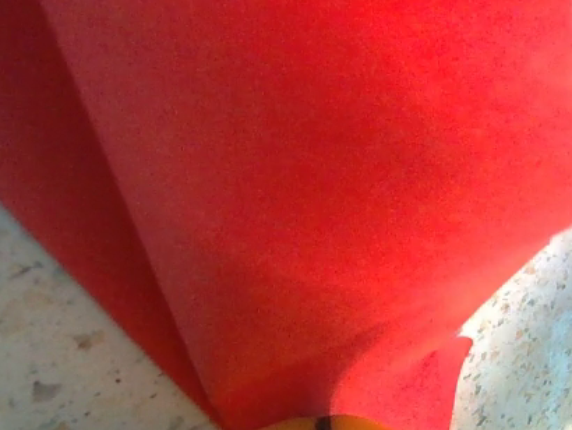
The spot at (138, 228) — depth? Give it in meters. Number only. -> 0.064
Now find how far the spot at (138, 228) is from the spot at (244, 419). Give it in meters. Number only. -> 0.036
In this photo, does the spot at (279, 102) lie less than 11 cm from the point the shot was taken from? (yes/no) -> Yes.
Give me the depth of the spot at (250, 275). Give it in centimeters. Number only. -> 7.4
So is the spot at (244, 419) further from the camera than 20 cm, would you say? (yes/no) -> No.
